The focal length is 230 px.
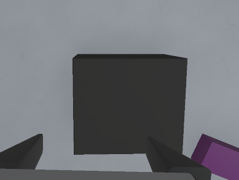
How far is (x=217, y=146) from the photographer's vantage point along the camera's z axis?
0.272 meters

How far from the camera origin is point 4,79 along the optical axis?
0.253 meters

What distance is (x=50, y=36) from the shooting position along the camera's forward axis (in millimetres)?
249

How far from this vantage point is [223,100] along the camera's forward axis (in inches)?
11.32

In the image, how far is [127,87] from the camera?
7.82 inches

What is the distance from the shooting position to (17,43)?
9.69 inches

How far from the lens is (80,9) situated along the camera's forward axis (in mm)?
247

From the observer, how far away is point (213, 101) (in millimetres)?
286
